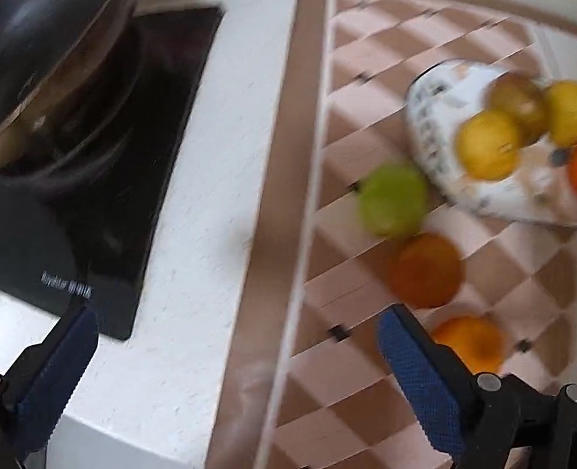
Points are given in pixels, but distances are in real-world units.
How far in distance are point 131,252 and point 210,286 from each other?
8.2 centimetres

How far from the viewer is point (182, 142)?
1.078 ft

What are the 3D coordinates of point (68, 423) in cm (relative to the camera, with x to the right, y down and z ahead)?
(-77.3, 73.4, 99.7)

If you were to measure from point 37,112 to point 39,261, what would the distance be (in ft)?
0.610

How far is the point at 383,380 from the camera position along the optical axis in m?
0.255

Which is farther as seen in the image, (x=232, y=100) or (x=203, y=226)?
(x=232, y=100)

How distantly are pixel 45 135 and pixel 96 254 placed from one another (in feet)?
0.407

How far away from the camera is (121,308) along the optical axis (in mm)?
286

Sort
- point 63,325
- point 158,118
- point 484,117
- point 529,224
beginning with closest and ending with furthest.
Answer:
point 63,325, point 484,117, point 529,224, point 158,118

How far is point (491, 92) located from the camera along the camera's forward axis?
0.856 feet

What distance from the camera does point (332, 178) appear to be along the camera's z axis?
0.992 ft

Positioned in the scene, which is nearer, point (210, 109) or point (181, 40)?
point (210, 109)

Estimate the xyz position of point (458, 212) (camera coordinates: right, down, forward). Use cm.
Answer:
(14.8, -1.5, 28.2)

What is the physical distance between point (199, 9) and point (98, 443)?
132.6 cm

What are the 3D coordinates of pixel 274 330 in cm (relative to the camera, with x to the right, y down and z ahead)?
(-1.0, 7.6, 27.4)

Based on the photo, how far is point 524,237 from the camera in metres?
0.269

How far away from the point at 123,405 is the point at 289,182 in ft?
0.818

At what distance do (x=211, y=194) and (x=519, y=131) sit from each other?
0.271m

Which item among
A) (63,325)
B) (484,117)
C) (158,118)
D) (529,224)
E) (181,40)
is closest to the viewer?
(63,325)

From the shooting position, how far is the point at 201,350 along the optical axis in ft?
0.902

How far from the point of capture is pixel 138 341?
0.281m

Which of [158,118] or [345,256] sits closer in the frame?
[345,256]

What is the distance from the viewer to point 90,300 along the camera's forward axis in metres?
0.291
